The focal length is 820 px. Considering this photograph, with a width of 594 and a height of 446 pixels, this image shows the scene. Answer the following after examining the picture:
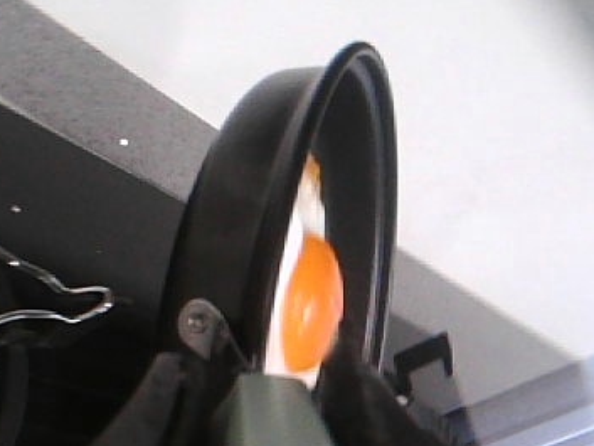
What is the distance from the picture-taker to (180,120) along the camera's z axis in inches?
24.43

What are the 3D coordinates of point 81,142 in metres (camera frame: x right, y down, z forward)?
(-0.134, -0.050, 0.509)

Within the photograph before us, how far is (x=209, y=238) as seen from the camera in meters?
0.153

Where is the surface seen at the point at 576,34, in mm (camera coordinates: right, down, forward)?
(211, -142, 635)

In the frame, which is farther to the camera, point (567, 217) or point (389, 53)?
point (567, 217)

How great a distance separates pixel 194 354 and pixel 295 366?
6.9cm

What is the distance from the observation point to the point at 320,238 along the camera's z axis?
236 millimetres

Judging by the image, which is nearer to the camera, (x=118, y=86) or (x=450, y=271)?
(x=118, y=86)

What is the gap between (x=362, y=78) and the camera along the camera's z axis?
0.732 ft

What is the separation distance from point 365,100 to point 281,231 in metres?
0.092

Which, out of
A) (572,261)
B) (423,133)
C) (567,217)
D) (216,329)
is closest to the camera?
(216,329)

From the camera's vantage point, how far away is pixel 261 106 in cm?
17.1

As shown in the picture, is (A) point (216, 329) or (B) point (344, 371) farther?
(A) point (216, 329)

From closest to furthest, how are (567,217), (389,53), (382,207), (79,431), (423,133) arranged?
(382,207)
(79,431)
(389,53)
(423,133)
(567,217)

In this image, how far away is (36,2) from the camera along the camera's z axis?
52.0 cm

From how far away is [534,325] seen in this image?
1013 millimetres

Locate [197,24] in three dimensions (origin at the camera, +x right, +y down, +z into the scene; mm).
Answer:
(-67, -133, 554)

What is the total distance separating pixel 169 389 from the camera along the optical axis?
108 millimetres

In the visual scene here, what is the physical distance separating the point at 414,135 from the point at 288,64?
14.5 cm

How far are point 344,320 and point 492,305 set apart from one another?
2.370 ft

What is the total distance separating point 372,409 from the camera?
0.101 metres

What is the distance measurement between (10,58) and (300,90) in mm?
368

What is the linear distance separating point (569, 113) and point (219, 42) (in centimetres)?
31.9
